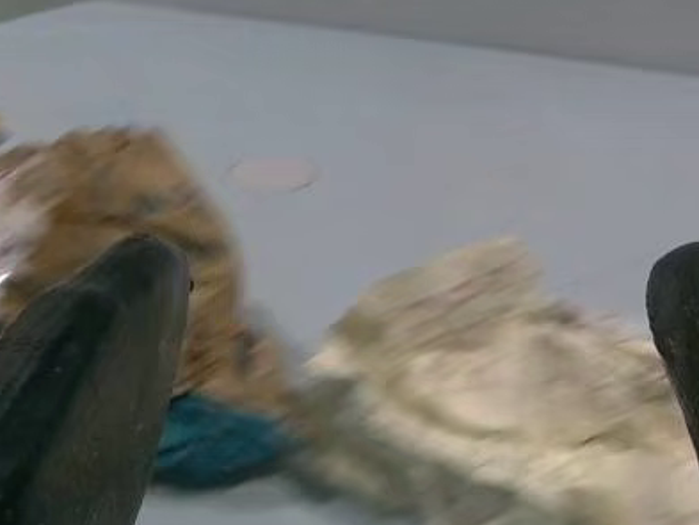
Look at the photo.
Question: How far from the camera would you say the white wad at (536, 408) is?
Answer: Maybe 21.7 centimeters.

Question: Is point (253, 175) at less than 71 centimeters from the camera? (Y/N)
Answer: Y

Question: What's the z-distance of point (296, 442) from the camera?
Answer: About 21.0 centimeters.

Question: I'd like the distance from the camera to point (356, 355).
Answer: Depth: 21.0 centimeters.

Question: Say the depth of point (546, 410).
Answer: Roughly 21.7 centimeters.

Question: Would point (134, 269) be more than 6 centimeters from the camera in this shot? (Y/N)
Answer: Y

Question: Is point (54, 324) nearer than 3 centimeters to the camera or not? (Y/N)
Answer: N

